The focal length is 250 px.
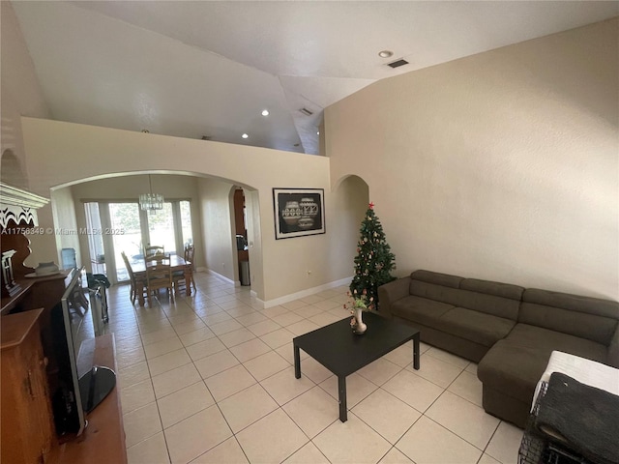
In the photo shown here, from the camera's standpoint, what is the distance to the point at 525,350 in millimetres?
2170

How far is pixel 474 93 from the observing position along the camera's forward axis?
3.12m

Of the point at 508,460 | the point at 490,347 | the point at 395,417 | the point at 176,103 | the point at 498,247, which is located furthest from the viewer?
the point at 176,103

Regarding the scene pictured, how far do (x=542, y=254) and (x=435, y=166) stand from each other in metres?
1.63

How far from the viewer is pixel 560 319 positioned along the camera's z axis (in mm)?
2457

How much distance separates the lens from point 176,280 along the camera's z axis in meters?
5.27

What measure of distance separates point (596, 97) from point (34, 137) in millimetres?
5606

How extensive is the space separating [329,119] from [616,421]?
16.7ft

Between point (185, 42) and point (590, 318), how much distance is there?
5589 millimetres

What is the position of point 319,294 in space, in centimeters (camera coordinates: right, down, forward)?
(21, 126, 509)

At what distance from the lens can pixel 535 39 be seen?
265cm

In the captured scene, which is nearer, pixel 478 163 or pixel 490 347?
pixel 490 347

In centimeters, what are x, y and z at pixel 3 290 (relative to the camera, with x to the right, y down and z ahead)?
(-156, 30, 128)

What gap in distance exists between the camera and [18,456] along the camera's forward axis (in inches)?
39.2

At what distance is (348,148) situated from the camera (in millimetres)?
4746

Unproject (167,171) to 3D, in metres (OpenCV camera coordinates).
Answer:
(-1.95, -0.83, 3.47)

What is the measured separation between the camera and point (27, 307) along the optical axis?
1478mm

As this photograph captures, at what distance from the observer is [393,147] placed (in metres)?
4.04

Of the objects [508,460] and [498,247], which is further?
[498,247]

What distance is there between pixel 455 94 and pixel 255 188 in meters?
3.15

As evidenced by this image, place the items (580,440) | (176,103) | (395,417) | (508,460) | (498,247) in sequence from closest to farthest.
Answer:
1. (580,440)
2. (508,460)
3. (395,417)
4. (498,247)
5. (176,103)

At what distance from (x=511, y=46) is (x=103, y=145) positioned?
15.7 ft
